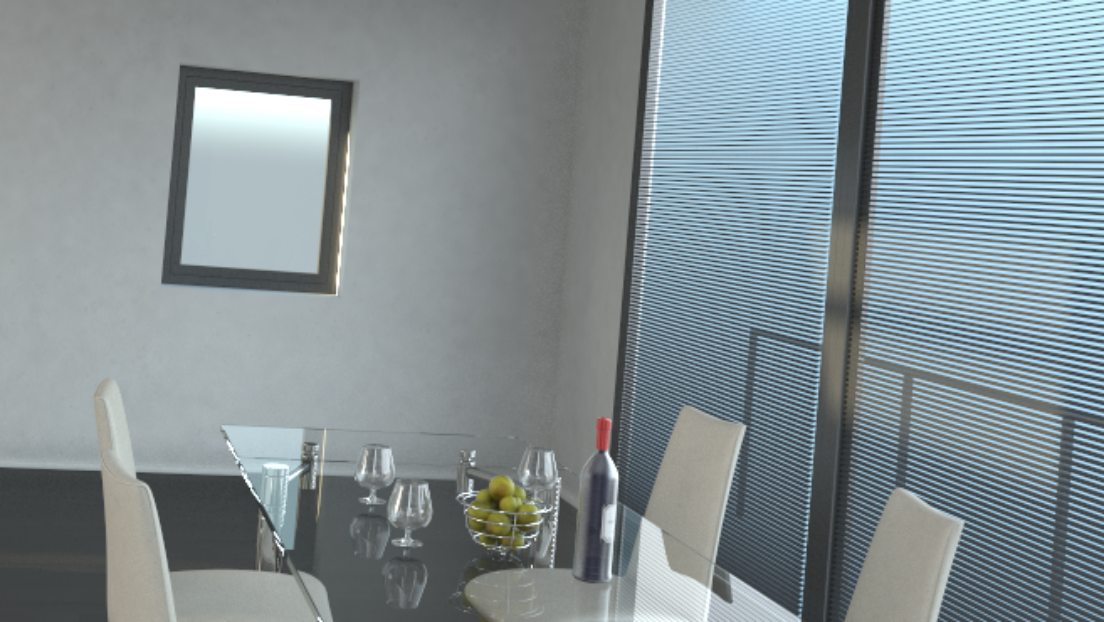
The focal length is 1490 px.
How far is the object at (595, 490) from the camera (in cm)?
302.8
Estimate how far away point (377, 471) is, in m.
3.540
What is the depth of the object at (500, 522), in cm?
318.4
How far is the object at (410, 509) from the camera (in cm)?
320.0
